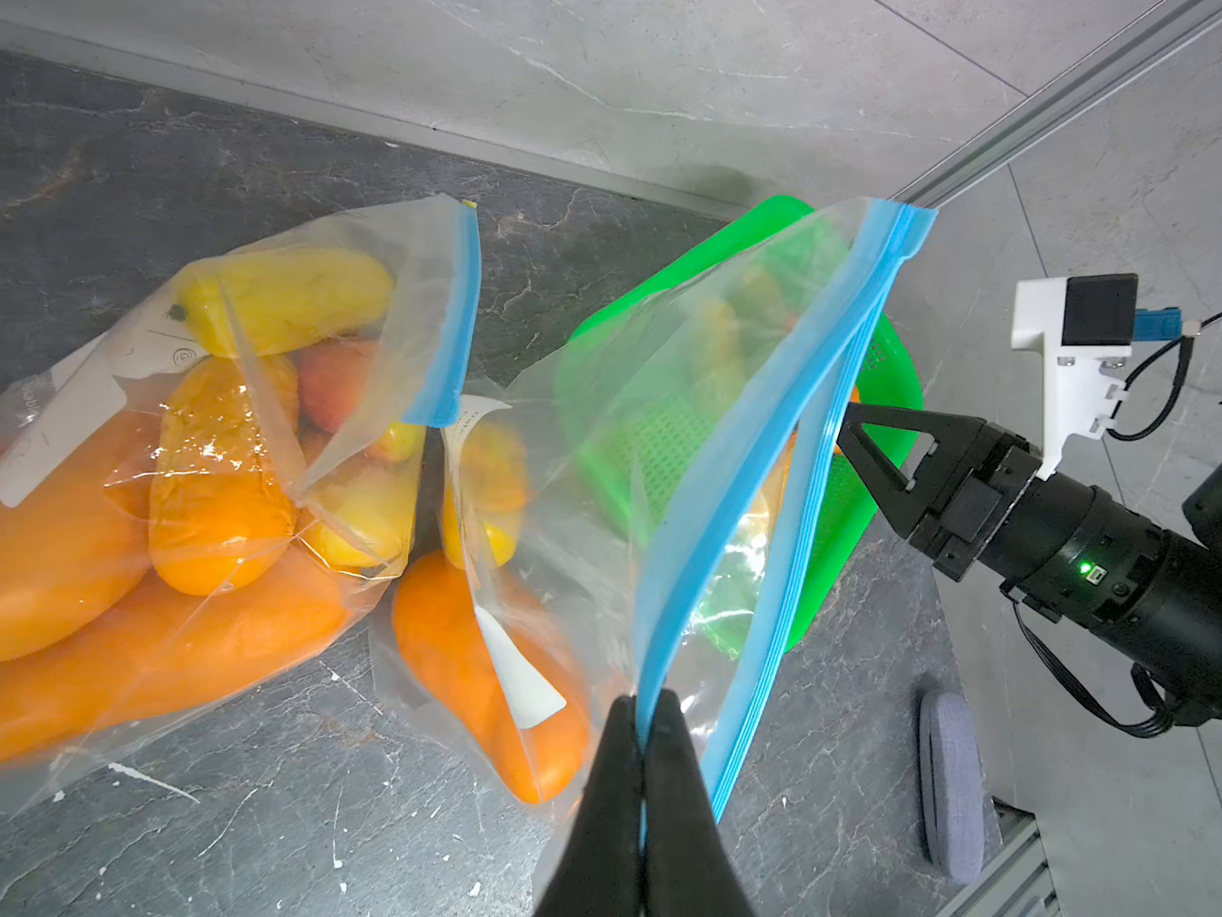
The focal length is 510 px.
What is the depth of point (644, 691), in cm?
8.4
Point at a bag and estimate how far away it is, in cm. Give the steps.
Location: (164, 513)
Endpoints: (105, 333), (283, 671)
Size in the image = sqrt((283 - 105)**2 + (671 - 333)**2) = 382 px
Real size ~ 15.7 cm
Depth = focal length * real size / size in the image = 510 * 15.7 / 382 = 21.0 cm
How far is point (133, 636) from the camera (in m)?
0.215
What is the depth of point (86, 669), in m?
0.207
